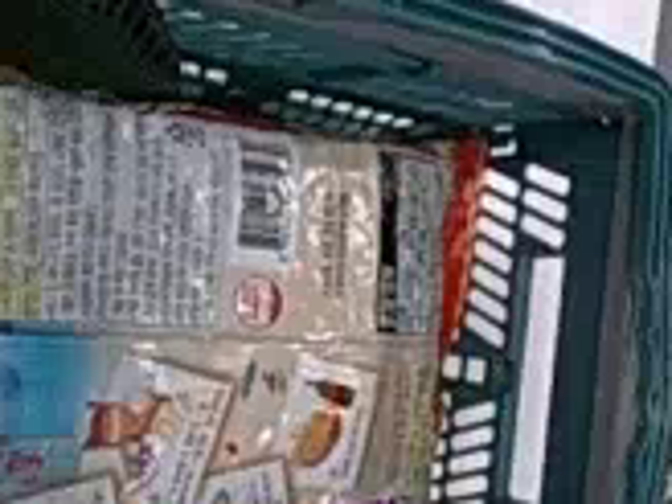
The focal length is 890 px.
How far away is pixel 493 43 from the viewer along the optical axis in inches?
9.46

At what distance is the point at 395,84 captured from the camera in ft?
0.928

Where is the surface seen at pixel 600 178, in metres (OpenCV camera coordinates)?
(0.088, -0.025, 0.290)

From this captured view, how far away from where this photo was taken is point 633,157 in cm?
28.3

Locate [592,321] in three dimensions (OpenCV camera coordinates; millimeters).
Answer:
(84, 22, 281)

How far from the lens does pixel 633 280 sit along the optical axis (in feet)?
0.897

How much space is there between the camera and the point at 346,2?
0.737ft

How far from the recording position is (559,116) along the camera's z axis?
300 millimetres

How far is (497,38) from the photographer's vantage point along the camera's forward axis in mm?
240

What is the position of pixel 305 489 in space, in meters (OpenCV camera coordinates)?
(-0.009, 0.077, 0.290)

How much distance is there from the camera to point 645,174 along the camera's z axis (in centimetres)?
27.9

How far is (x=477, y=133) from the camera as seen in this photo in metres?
0.324
